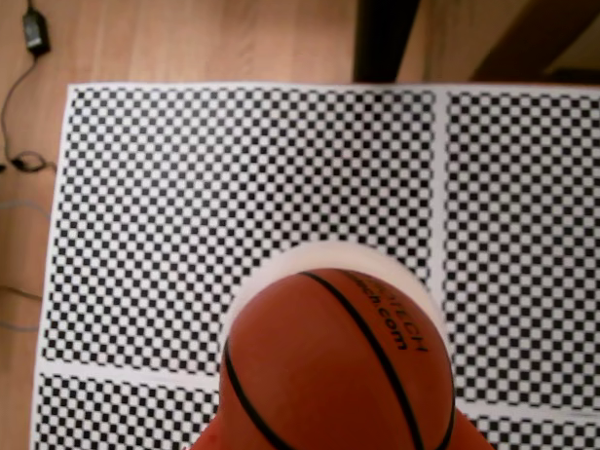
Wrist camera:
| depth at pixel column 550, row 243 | 23 cm |
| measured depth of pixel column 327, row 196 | 25 cm |
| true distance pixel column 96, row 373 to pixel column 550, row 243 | 33 cm |
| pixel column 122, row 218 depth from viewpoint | 26 cm |
